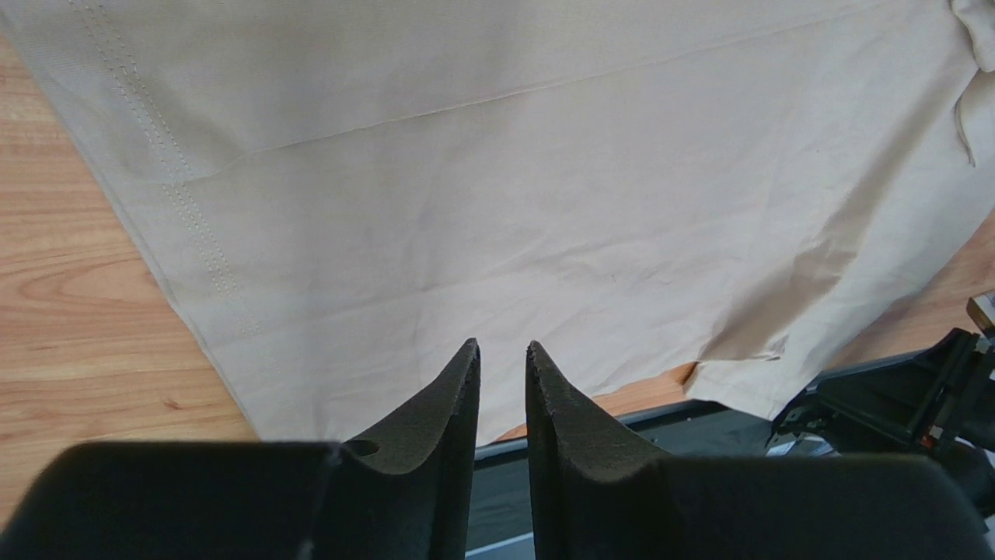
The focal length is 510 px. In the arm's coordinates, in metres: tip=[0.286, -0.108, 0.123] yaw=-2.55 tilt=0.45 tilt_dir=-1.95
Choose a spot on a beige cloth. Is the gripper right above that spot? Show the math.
Beige cloth: at (651, 183)
Going straight down, the gripper lands at: (414, 190)
Offset right in the picture: about 0.134 m
Offset up in the picture: about -0.019 m
Picture right, in the arm's axes = (cos(yaw), sin(yaw)) = (cos(-2.55), sin(-2.55)) = (-0.830, -0.558)
Picture up, in the arm's axes = (-sin(yaw), cos(yaw)) = (0.558, -0.830)
Move = offset right * picture right + offset up * picture up = 0.134 * (-0.830, -0.558) + (-0.019) * (0.558, -0.830) = (-0.122, -0.059) m
Goal = tip + move = (0.286, -0.108) + (-0.122, -0.059) = (0.164, -0.167) m
Length of the move = sqrt((-0.122)^2 + (-0.059)^2) = 0.136 m
Lined up (within 0.02 m)? 0.136 >= 0.02, so no
